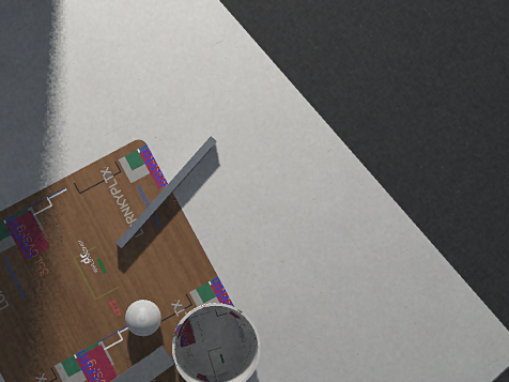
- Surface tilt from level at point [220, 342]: 0°
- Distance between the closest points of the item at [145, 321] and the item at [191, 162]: 6.0 cm
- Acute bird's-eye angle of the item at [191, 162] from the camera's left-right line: 49°
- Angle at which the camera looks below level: 82°
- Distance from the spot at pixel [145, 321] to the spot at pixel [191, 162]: 18.4 cm
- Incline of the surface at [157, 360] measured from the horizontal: 0°
